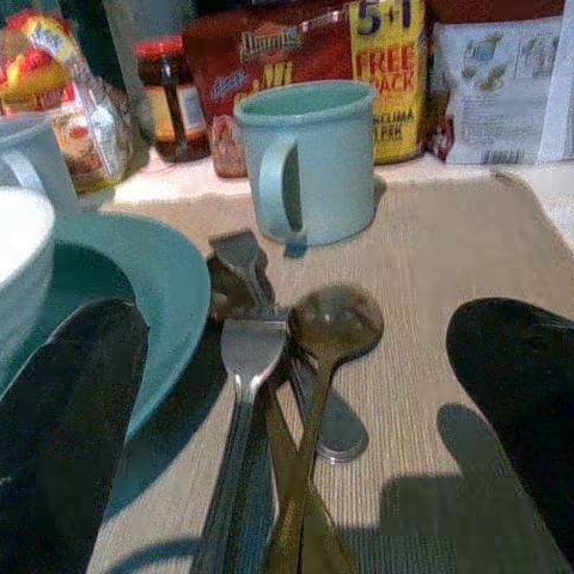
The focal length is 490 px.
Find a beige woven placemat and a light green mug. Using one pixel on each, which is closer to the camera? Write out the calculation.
Beige woven placemat: at (434, 502), depth: about 14.3 cm
Light green mug: at (306, 132), depth: about 24.1 cm
Depths: 14.3 < 24.1
Closer: beige woven placemat
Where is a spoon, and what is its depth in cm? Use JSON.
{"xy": [335, 322], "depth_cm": 21.1}
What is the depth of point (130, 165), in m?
0.44
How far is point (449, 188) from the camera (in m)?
0.32
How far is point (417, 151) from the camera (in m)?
0.36
